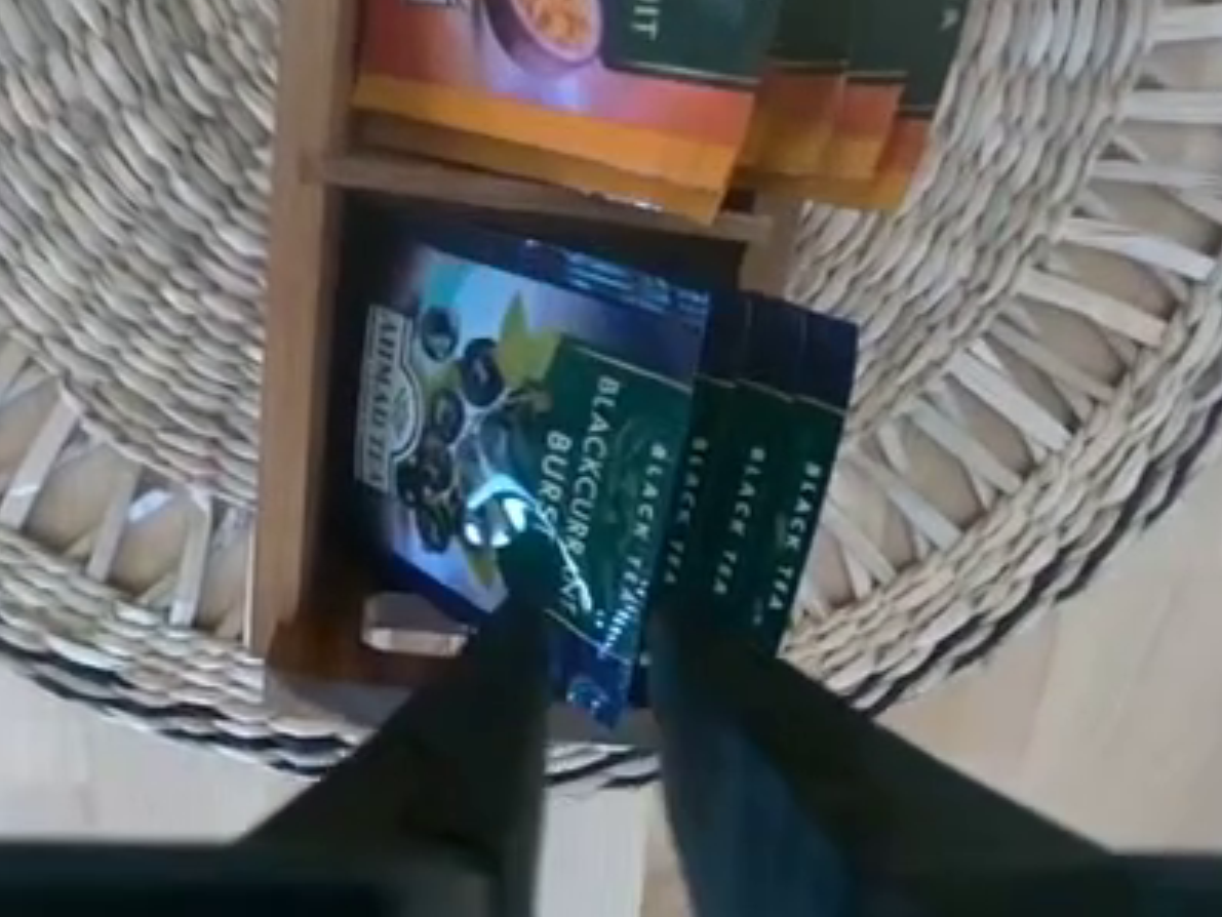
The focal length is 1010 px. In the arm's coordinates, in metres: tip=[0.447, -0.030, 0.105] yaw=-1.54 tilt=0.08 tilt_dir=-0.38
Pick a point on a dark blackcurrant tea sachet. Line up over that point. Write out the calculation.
Dark blackcurrant tea sachet: at (494, 469)
Spot straight below the gripper: (559, 545)
Error right in the picture ≈ -0.010 m
Error up in the picture ≈ 0.009 m
Picture right, in the arm's axes = (cos(yaw), sin(yaw)) = (cos(-1.54), sin(-1.54)) = (0.031, -1.000)
Picture up, in the arm's axes = (-sin(yaw), cos(yaw)) = (1.000, 0.031)
Move = error right × picture right + error up × picture up = -0.010 × (0.031, -1.000) + 0.009 × (1.000, 0.031) = (0.009, 0.010) m
Target = tip + move = (0.447, -0.030) + (0.009, 0.010) = (0.456, -0.020) m
Length of the move = √(0.009² + 0.010²) = 0.013 m
Lined up before moving (within 0.02 m)? 0.013 < 0.02, so yes
